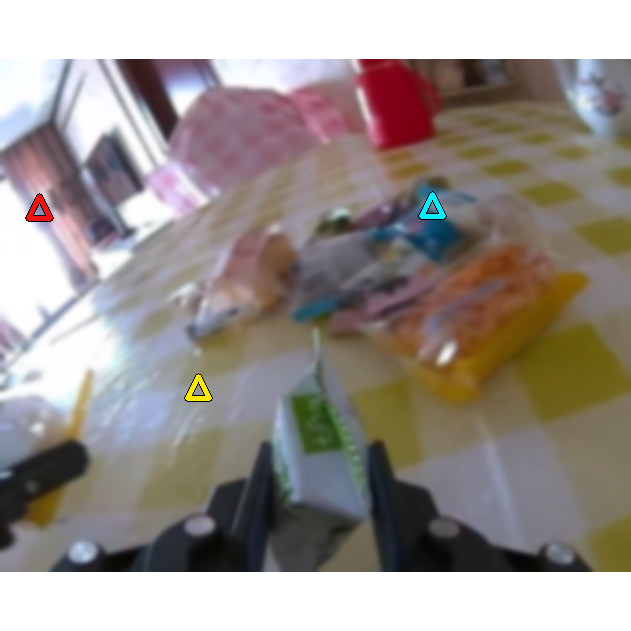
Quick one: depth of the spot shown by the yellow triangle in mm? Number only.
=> 277
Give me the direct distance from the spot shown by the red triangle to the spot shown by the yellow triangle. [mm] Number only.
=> 5521
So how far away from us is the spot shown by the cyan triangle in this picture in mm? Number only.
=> 288
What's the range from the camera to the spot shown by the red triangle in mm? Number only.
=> 4103
